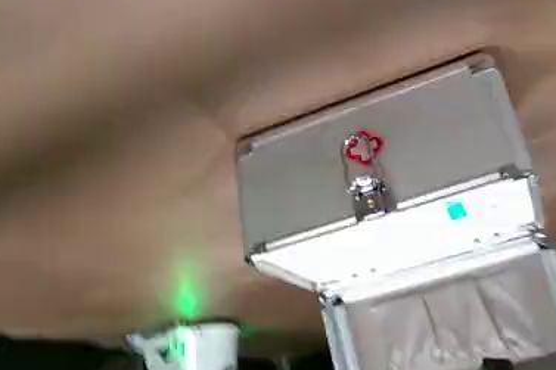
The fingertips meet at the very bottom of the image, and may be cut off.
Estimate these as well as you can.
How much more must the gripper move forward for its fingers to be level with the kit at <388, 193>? 30.6 centimetres.
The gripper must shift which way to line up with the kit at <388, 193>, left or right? Right.
